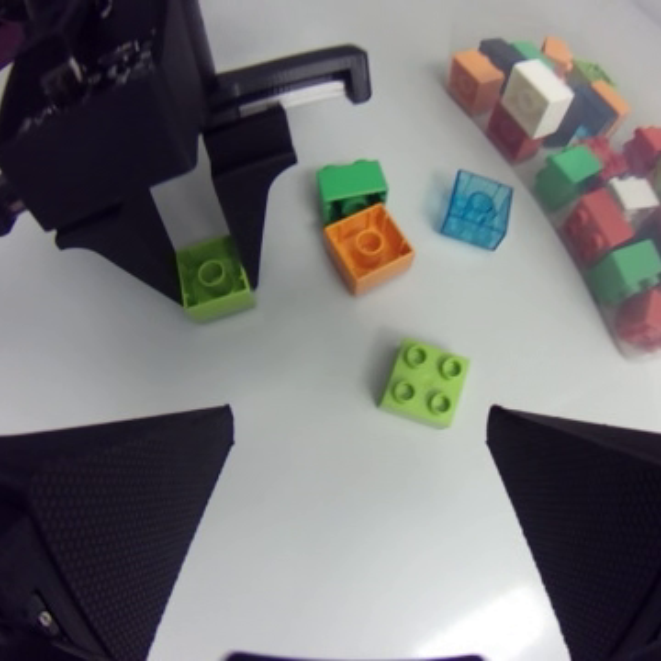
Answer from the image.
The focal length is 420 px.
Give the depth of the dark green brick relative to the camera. Approximately 19.1 cm
